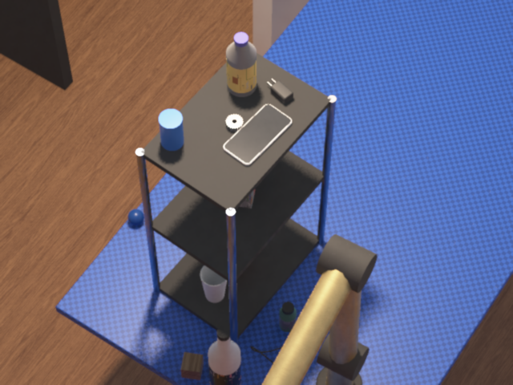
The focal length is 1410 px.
Give the depth of the block @ (191, 366) relative to the camera. Use feet. Format: JSON
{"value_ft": 11.2}

Which is closest to the camera between pixel (475, 381) and the bottle @ (241, 66)? Format: JSON
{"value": "bottle @ (241, 66)"}

Quick one: depth of the cylinder @ (171, 129) (feet)? Format: JSON
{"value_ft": 9.8}

Say which is nearer to the lens: pixel (260, 37) or pixel (313, 187). Format: JSON
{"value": "pixel (313, 187)"}

How far away does pixel (282, 60) sit from the point where this was shot (feet)? Format: JSON
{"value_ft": 13.0}

Depth to pixel (208, 96), please. Use feet. Format: JSON
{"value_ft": 10.3}

Depth reading at pixel (221, 312) (feet)? Format: JSON
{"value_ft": 11.6}

What's the distance from my viewpoint to pixel (206, 183) (feet)? Format: JSON
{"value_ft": 9.9}

